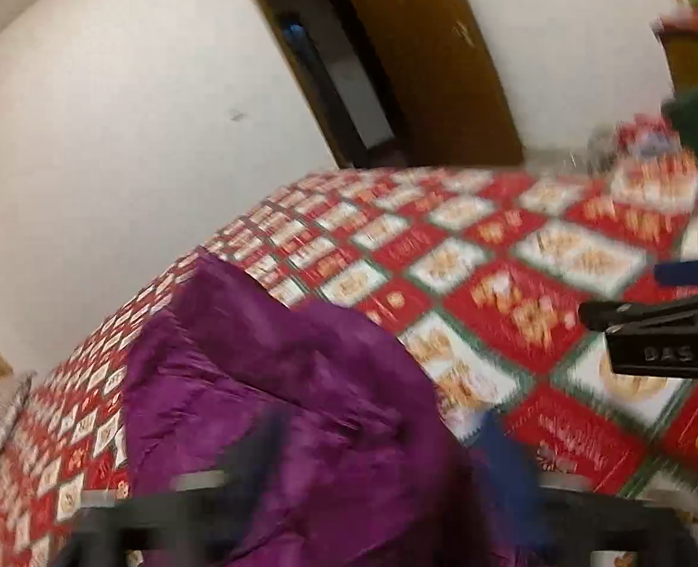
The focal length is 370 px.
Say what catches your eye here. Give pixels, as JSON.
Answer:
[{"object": "purple padded coat", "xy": [281, 379]}]

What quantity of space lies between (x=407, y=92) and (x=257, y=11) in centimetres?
125.9

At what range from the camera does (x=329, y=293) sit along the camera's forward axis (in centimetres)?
48.3

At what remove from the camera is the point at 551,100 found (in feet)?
5.385

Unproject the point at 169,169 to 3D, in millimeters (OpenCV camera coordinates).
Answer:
(-1055, -681, 1895)

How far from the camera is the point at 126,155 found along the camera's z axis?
1.748m

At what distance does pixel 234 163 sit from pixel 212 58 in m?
0.715

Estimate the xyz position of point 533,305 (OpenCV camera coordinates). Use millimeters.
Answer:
(161, 18, 293)

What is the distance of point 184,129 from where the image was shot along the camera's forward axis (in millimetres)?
1880

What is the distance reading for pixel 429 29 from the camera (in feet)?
6.183

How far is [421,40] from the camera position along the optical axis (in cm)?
200.3

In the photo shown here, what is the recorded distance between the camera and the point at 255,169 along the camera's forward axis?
2.139 meters

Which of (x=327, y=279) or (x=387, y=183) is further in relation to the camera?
(x=387, y=183)

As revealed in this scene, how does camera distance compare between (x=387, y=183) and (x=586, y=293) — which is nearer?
(x=586, y=293)

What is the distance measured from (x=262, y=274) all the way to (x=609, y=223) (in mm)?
563

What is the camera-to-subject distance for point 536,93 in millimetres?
1700

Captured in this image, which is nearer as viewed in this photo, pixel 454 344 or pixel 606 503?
pixel 606 503
